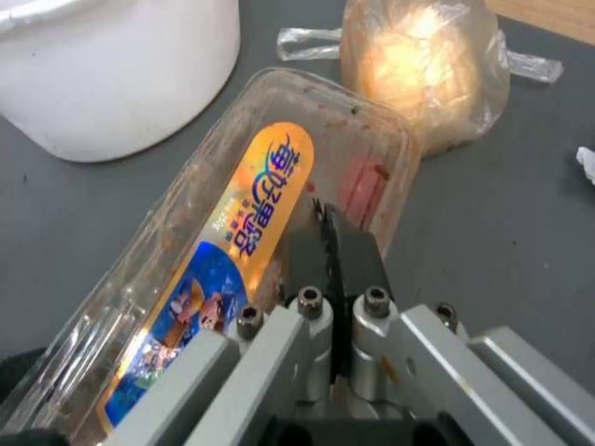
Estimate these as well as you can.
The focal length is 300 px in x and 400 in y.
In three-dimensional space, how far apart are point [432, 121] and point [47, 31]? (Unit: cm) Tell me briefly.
About 20.6 centimetres, straight-line.

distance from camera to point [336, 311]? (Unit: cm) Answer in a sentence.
Its depth is about 9.8 centimetres.

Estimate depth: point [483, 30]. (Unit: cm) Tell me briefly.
17.4 centimetres or so.

